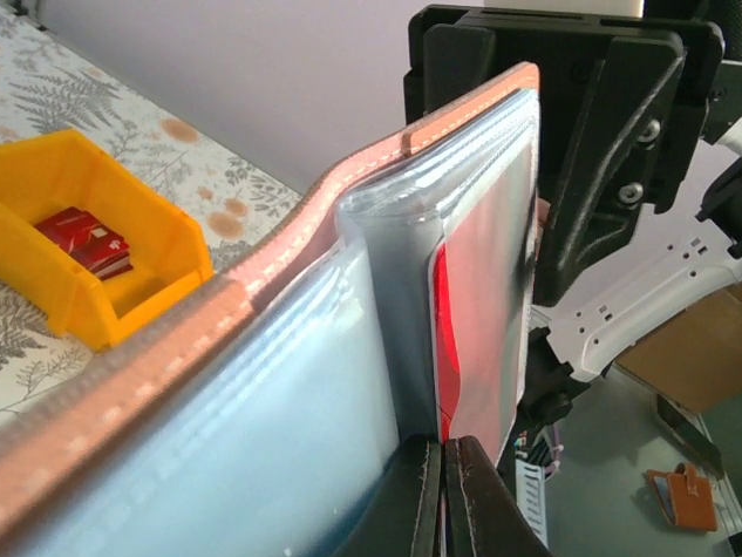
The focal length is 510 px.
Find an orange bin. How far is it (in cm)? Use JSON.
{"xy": [20, 181], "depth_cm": 41.5}
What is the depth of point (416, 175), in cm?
7.9
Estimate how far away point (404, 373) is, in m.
0.086
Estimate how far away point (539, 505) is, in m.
0.580
